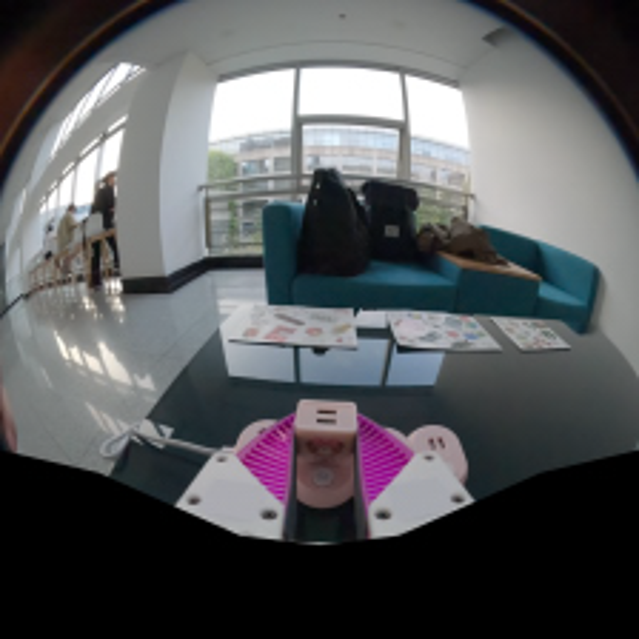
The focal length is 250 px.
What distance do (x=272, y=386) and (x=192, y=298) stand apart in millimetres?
2018

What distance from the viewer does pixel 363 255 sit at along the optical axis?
0.904m

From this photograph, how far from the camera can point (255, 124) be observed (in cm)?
231.2

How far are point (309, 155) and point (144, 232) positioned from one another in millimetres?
2055

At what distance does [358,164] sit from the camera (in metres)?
2.493

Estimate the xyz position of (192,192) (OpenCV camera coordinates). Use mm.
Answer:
(-1494, -1477, 2364)

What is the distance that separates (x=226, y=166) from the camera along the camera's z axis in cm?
256.5

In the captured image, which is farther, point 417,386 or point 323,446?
point 417,386

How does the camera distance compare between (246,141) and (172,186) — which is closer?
(172,186)

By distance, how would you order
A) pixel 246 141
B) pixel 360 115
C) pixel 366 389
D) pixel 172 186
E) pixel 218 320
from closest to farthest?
pixel 366 389
pixel 218 320
pixel 172 186
pixel 360 115
pixel 246 141

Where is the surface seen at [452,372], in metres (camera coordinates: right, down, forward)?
(0.193, 0.078, 0.322)

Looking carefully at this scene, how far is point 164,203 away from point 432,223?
2.366 meters

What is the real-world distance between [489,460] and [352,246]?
0.771 m

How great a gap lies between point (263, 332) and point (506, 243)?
1656 mm

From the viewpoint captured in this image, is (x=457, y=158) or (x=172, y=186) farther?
(x=457, y=158)

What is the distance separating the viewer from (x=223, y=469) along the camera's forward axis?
0.084 metres

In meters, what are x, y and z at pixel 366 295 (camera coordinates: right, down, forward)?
(0.157, -0.080, 0.834)

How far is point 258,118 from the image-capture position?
227.5cm

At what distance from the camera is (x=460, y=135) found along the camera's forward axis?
2.066m

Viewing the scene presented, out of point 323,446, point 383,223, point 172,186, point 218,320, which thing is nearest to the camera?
point 323,446

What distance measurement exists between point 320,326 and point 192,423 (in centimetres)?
28.0

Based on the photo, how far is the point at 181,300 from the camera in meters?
1.927

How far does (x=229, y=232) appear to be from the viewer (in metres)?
2.851
